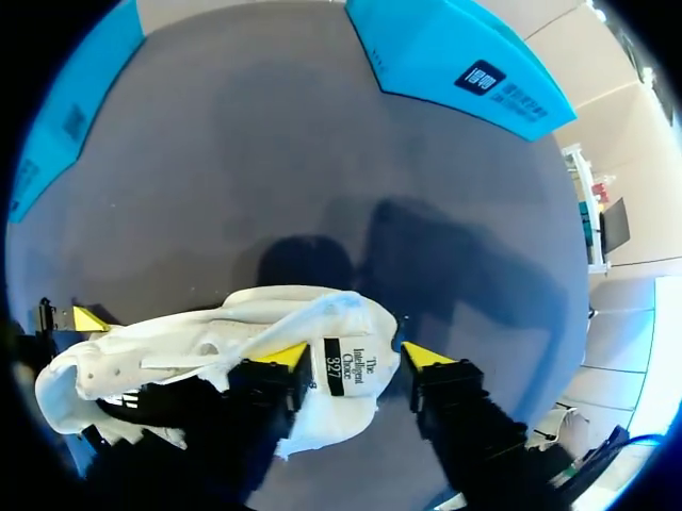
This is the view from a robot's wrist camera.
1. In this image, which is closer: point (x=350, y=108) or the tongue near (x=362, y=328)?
tongue near (x=362, y=328)
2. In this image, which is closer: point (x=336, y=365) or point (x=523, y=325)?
point (x=336, y=365)
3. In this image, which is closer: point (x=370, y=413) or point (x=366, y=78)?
point (x=370, y=413)
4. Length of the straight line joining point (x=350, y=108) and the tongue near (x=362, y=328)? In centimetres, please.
21
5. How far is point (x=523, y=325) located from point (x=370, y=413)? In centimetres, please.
27
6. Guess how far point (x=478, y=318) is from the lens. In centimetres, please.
22
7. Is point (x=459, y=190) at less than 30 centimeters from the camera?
Yes.
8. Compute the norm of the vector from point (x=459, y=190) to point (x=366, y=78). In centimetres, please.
17
